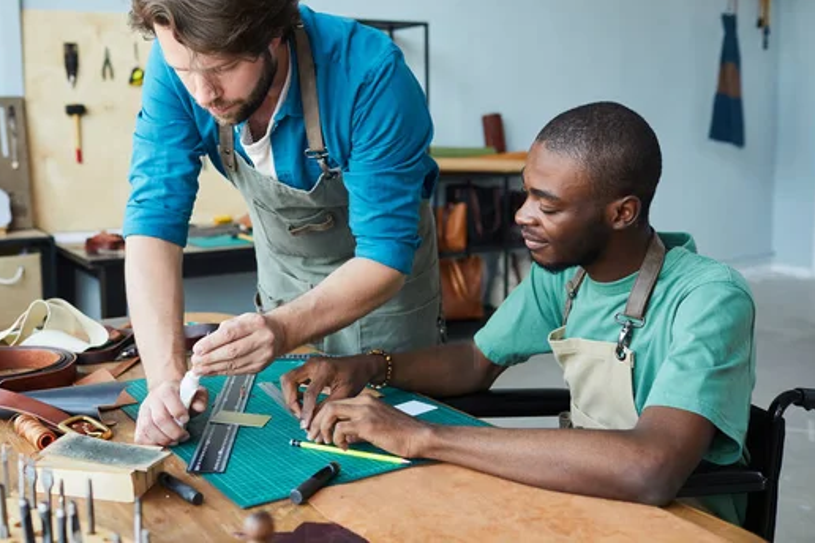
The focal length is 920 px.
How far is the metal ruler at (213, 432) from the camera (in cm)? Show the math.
Endpoints: (243, 375), (204, 474)
Physical span ~ 17.8 cm
Apparent span = sqrt((243 - 204)**2 + (474 - 375)**2) = 106 px
Distance = focal length * physical span / apparent span = 920 * 17.8 / 106 = 154.5 cm
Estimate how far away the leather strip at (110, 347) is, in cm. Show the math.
Endpoints: (85, 365), (127, 327)
Physical span ~ 12.6 cm
Apparent span = sqrt((127 - 85)**2 + (365 - 327)**2) = 57 px
Distance = focal length * physical span / apparent span = 920 * 12.6 / 57 = 203.4 cm
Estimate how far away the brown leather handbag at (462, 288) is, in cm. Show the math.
Endpoints: (462, 256), (462, 320)
Physical span ~ 37.8 cm
Apparent span = 320 - 256 = 64 px
Distance = focal length * physical span / apparent span = 920 * 37.8 / 64 = 543.4 cm
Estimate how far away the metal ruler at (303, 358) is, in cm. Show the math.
Endpoints: (278, 358), (331, 356)
Physical span ~ 11.4 cm
Apparent span = sqrt((331 - 278)**2 + (358 - 356)**2) = 53 px
Distance = focal length * physical span / apparent span = 920 * 11.4 / 53 = 197.9 cm
